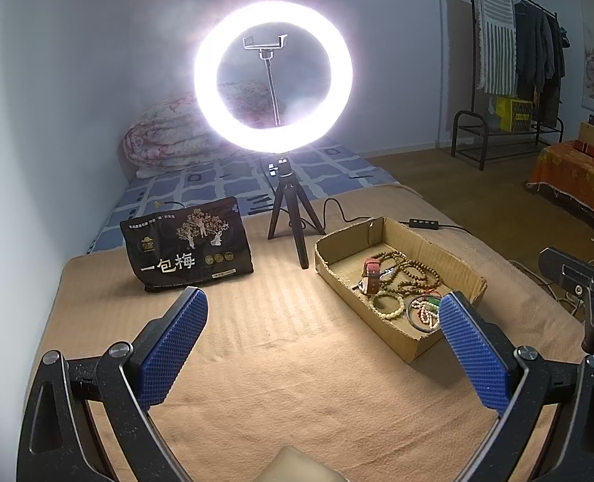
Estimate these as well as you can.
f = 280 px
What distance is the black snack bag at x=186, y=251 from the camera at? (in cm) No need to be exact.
50 centimeters
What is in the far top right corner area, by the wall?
A clothes rack with hanging clothes
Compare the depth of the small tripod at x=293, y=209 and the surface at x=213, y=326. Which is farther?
The small tripod at x=293, y=209
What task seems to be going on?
A gripper seems to be about to handle items laid out on a cloth-covered surface.
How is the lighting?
A very bright, overexposed light shines near the top while the rest of the room is dimmer.
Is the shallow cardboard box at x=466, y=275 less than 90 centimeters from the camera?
Yes
